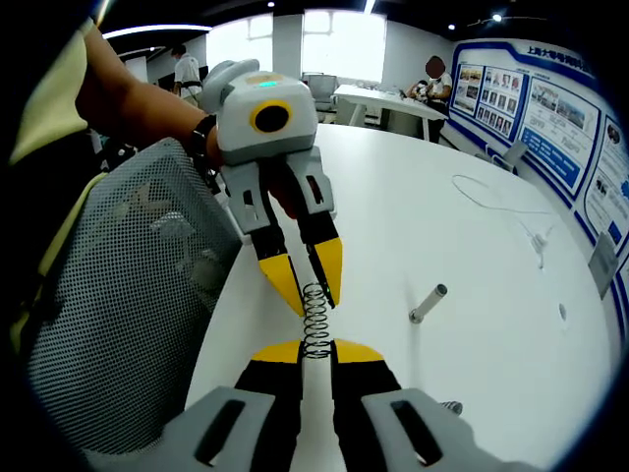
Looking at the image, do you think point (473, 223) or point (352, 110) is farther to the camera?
point (352, 110)

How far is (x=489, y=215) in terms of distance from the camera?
1.101 feet

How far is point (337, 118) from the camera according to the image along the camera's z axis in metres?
2.395

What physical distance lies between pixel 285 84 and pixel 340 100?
272.6 cm

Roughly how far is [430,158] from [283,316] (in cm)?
57.2

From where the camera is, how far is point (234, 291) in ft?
0.688

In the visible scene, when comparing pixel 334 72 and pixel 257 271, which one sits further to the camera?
pixel 334 72

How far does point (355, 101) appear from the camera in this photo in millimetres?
1649

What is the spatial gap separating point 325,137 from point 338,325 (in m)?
0.529

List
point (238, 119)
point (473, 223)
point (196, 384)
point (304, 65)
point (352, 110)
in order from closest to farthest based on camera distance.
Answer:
point (238, 119) < point (196, 384) < point (473, 223) < point (352, 110) < point (304, 65)

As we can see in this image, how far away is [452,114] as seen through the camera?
286.9 centimetres

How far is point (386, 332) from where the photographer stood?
0.603ft

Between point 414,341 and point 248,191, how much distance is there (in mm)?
205

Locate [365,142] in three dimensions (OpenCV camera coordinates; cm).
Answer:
(13.6, -29.3, 53.6)

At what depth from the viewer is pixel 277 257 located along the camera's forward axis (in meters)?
0.141

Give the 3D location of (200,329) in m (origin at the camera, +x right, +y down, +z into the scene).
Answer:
(-0.133, 0.097, 0.192)

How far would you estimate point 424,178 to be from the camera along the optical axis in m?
0.408
